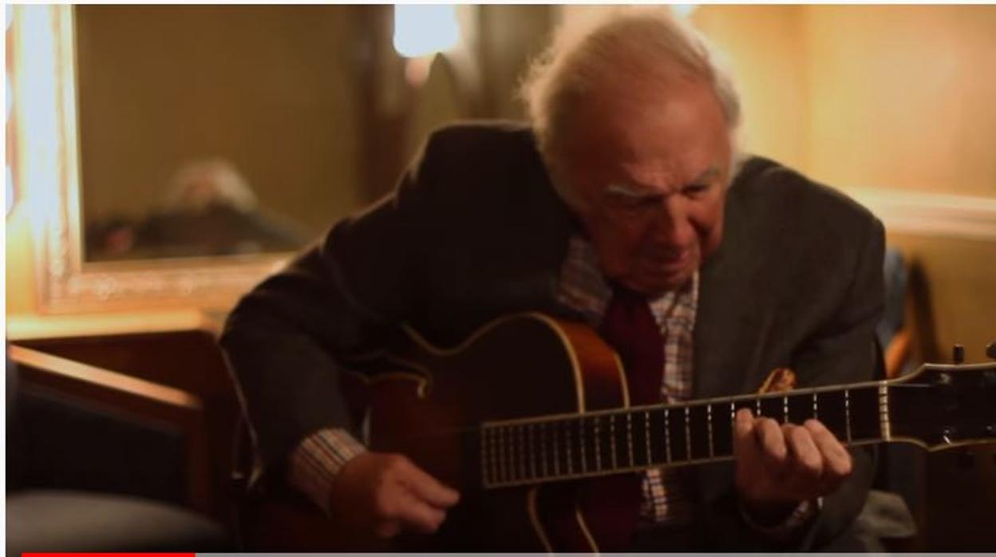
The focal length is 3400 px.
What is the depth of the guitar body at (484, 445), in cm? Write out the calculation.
Edge pixels: (366, 402), (628, 402)
Real size ≈ 28.4 cm
Size in pixels = 628 − 366 = 262 px
Distance = focal length × real size / size in pixels = 3400 × 28.4 / 262 = 368.5 cm
